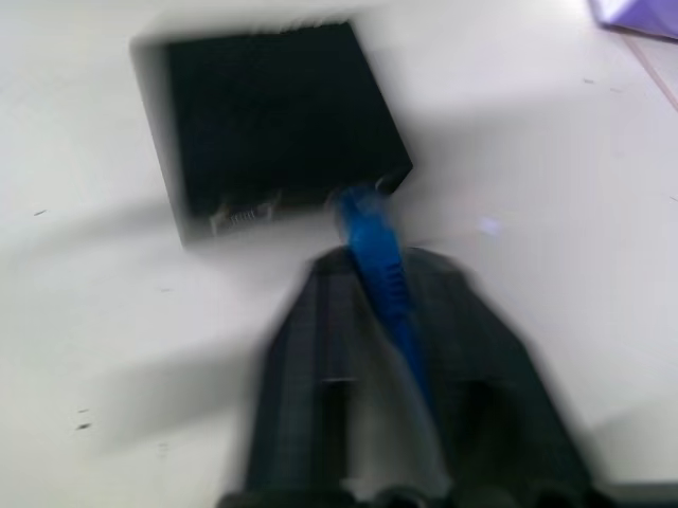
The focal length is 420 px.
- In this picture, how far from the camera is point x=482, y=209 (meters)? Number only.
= 0.112
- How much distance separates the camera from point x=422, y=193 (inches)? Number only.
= 4.4
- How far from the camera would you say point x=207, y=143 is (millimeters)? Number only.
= 90
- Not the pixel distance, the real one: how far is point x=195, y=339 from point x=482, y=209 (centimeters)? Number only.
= 7.9
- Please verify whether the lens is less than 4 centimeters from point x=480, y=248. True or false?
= False
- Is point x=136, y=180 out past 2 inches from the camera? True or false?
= True
